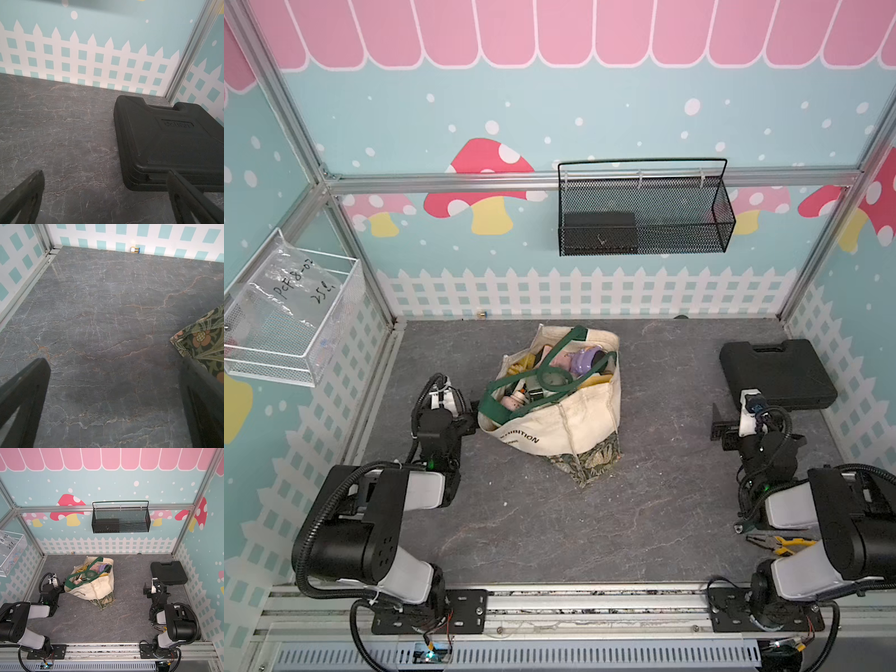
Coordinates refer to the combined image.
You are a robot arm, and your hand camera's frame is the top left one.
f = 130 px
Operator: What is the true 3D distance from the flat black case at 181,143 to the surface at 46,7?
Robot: The real-world distance between the flat black case at 181,143 and the surface at 46,7 is approximately 0.490 m.
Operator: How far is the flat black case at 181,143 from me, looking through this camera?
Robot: The depth of the flat black case at 181,143 is 0.221 m.
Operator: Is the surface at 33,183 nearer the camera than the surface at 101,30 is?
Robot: Yes
